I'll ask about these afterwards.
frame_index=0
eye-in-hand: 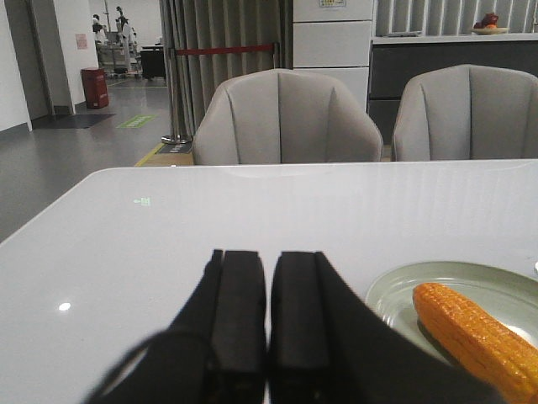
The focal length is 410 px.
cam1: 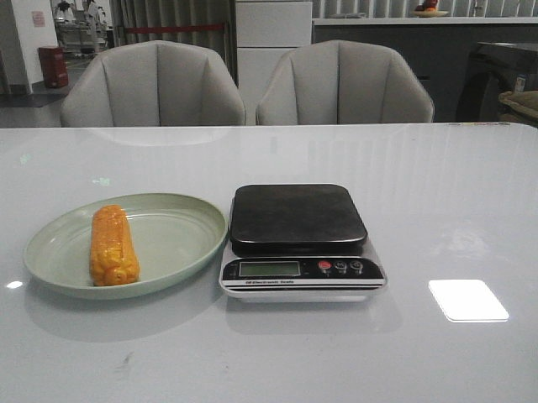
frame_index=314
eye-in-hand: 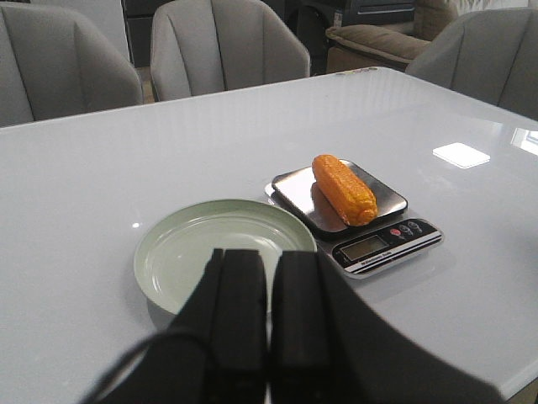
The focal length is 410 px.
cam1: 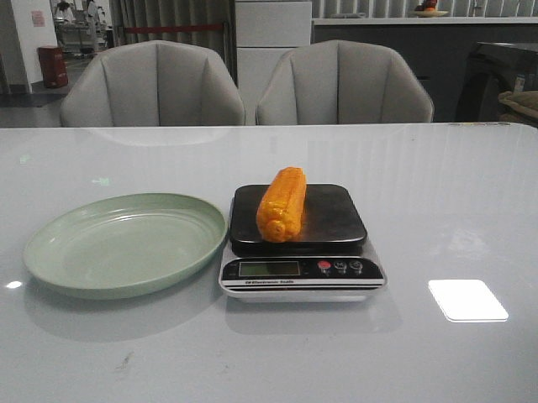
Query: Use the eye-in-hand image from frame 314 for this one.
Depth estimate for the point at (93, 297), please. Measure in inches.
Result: It's roughly 16.9 inches from the lens.
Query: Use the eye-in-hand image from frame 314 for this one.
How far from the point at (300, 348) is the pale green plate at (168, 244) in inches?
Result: Approximately 16.6 inches.
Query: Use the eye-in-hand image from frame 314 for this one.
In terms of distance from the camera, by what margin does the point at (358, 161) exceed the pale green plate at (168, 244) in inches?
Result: It's 8.5 inches deeper.
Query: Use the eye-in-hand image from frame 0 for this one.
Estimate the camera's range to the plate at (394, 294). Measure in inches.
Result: 16.3 inches from the camera.
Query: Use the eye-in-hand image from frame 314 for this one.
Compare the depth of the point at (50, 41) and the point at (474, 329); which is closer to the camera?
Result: The point at (474, 329), by the look of it.
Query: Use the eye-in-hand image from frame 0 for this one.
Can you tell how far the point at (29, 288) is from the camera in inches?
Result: It's 18.6 inches away.
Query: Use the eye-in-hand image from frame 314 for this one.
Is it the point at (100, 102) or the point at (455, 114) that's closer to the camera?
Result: The point at (455, 114) is in front.
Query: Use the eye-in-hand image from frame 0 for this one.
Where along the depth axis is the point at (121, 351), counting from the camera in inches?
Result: Close to 14.7 inches.
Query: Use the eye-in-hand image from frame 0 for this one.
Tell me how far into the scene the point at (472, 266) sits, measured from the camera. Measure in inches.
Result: Roughly 17.3 inches.
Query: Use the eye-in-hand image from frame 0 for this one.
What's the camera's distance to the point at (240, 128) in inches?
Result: 44.4 inches.
